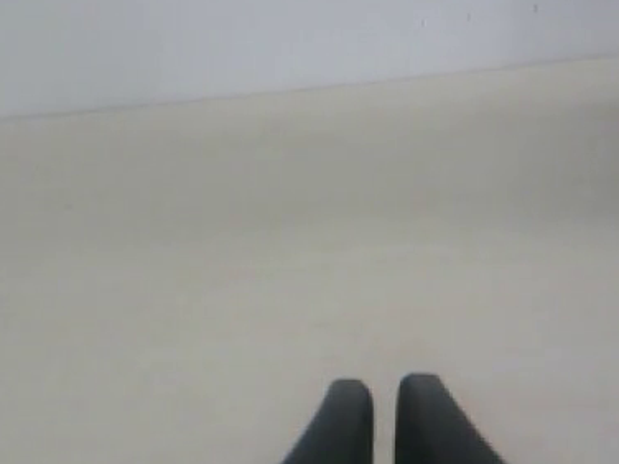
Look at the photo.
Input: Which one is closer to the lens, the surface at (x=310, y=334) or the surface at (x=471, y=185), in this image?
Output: Should be the surface at (x=310, y=334).
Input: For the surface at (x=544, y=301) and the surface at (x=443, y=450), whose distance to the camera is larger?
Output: The surface at (x=544, y=301) sits farther back.
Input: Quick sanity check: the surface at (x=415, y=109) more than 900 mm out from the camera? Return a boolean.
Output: false
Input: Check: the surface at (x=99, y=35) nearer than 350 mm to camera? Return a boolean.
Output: false
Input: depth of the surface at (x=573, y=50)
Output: About 657 mm from the camera.
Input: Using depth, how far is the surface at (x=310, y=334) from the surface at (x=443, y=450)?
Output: The distance is about 330 mm.
